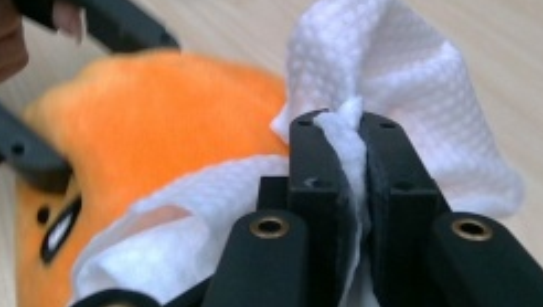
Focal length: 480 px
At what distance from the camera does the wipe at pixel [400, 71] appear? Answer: Close to 5.1 inches.
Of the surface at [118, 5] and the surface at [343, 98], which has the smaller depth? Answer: The closer one is the surface at [343, 98].
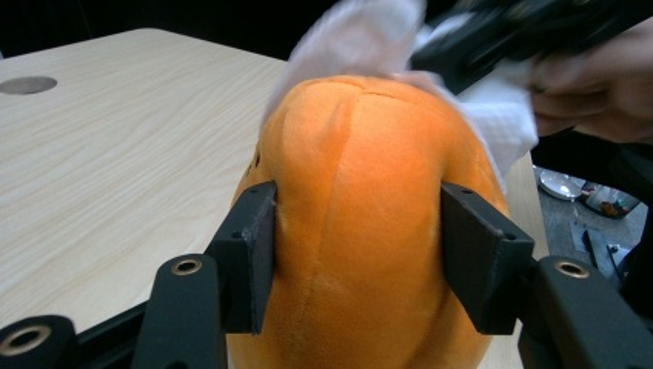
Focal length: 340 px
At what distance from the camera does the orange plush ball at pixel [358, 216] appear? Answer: Close to 3.2 inches.
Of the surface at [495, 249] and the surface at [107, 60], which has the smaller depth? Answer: The closer one is the surface at [495, 249].
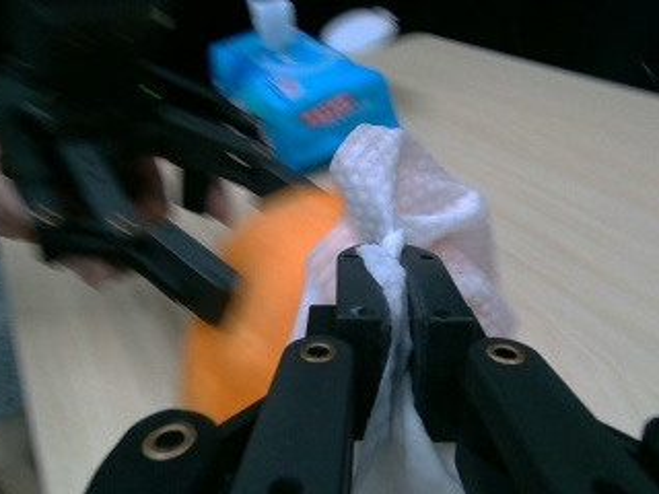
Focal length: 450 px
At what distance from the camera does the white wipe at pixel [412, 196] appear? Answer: Close to 5.5 inches.
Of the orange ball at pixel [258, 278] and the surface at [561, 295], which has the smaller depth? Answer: The closer one is the orange ball at pixel [258, 278].
